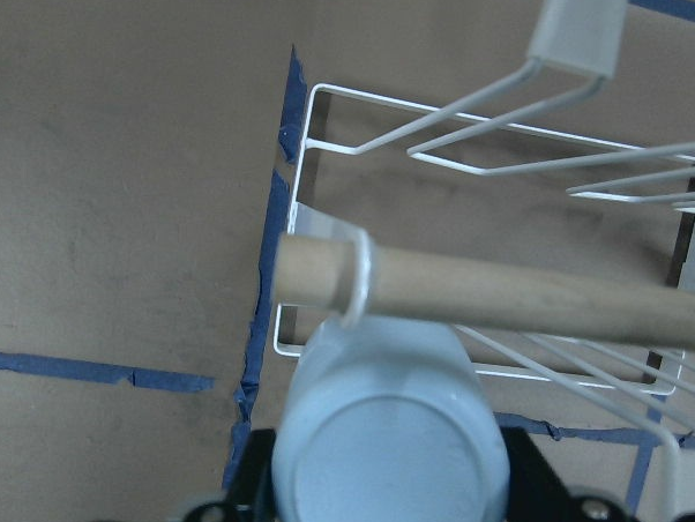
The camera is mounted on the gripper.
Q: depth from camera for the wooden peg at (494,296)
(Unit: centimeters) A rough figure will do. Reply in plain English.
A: The estimated depth of the wooden peg at (494,296) from the camera is 10 centimeters.
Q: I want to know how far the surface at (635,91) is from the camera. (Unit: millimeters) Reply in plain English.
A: The camera sees the surface at (635,91) at a depth of 285 millimeters.
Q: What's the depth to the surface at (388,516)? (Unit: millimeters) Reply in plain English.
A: The z-distance from the camera to the surface at (388,516) is 125 millimeters.
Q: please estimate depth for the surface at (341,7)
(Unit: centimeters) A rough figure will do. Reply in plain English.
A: The surface at (341,7) is at a depth of 26 centimeters.
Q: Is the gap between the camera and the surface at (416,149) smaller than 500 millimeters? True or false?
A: true
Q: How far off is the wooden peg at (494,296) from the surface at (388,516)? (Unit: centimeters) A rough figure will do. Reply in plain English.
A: The wooden peg at (494,296) lies at a distance from the surface at (388,516) of about 6 centimeters.
